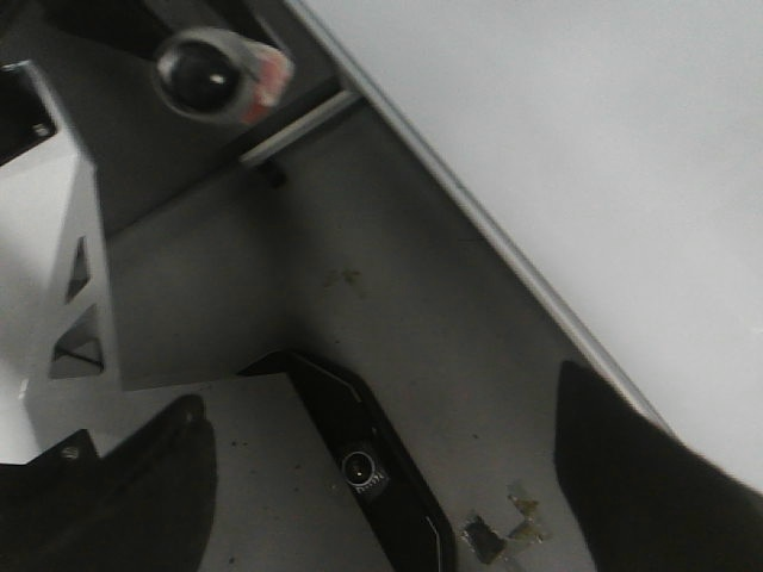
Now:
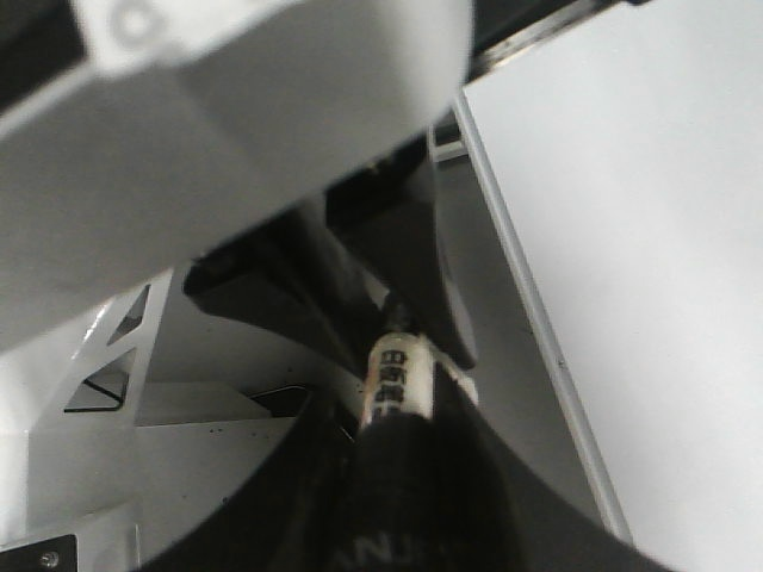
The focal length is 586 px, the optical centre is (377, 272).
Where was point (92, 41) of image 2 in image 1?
out of view
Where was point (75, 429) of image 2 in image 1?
[66, 394]
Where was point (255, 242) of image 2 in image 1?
out of view
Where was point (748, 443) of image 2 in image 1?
[604, 160]
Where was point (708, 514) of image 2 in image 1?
[598, 234]
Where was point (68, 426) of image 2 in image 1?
[58, 391]
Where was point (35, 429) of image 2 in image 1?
[26, 397]
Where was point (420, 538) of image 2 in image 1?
moved
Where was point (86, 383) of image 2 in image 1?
[60, 350]
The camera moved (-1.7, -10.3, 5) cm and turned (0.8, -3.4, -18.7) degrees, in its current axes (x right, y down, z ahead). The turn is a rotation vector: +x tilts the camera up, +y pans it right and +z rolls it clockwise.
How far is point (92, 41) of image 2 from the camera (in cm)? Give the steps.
In image 1: out of view, so can't triangulate
Estimated depth ≈ 5.1 cm
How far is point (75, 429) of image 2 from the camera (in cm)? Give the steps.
In image 1: (66, 394)
Lens distortion: small
Corrected for the turn = (66, 394) rotated by (-0.8, 3.4, 18.7) degrees = (85, 301)
Disparity in y = 301 - 429 = -128 px
Pixels from centre = 301 - 272 = 29 px
Depth = (focal length · move down - pixels from centre · move ahead) / disparity = (586 · (-10.3) - 29 · 5) / (-128) = (-6035.8 - 145) / (-128) = -6180.8 / (-128) = 48.3 cm
